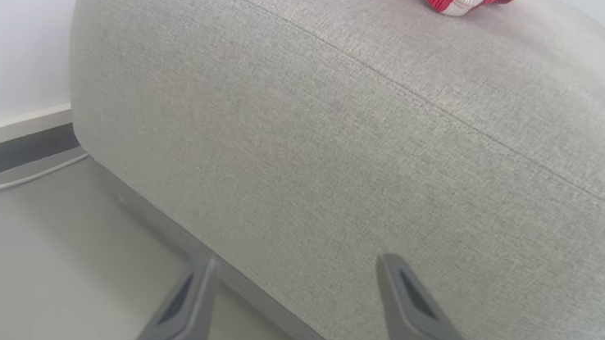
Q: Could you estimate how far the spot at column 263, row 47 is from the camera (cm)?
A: 29.8 cm from the camera.
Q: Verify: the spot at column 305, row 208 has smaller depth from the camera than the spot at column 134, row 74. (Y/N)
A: Y
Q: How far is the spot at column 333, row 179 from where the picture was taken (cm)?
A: Close to 28.4 cm.
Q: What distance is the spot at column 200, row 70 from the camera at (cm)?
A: Estimated at 32.2 cm.
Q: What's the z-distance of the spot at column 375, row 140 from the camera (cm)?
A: I'd say 26.5 cm.
